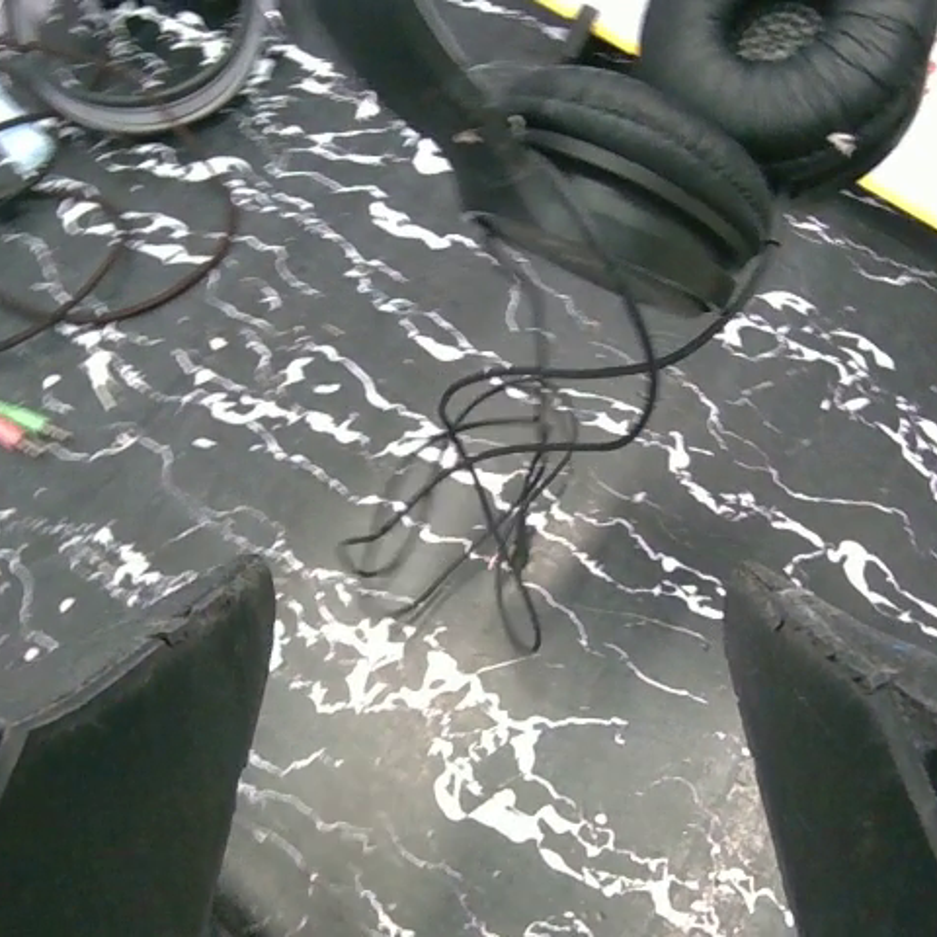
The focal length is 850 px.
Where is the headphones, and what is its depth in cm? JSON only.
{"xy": [672, 141], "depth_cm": 17.1}
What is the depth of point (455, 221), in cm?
49.2
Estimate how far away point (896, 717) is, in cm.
8.5
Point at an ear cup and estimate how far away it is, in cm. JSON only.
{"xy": [584, 102], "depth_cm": 17.2}
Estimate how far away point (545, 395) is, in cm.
45.1
